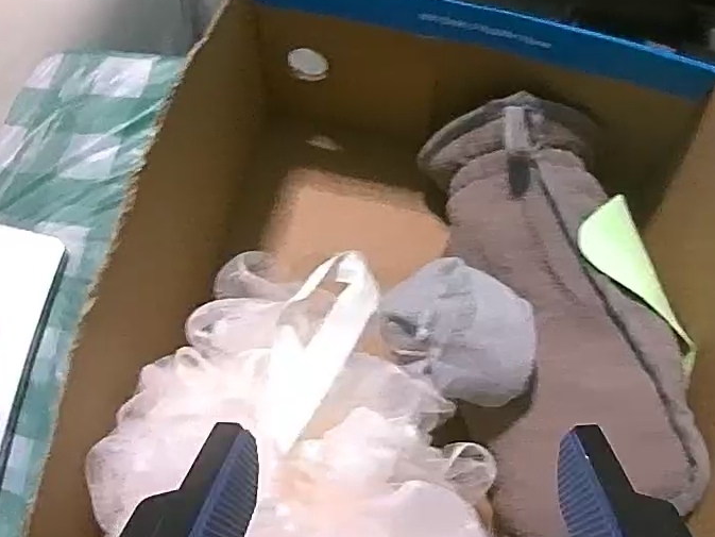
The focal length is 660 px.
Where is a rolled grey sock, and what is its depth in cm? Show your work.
Pixel: (461, 333)
Opposite edges: (396, 286), (531, 382)
Size in pixels = √((531 - 396)² + (382 - 286)²) = 166 px
True size ≈ 6.3 cm
Depth = focal length × true size / size in pixels = 660 × 6.3 / 166 = 25.0 cm
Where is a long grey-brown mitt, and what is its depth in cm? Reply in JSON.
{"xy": [578, 317], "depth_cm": 25.3}
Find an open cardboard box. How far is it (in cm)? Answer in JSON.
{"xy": [196, 147], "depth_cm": 25.2}
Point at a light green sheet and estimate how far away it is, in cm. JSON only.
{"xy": [626, 258], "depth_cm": 25.9}
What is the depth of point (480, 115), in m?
0.284
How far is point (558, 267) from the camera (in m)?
0.263
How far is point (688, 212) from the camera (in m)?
0.266
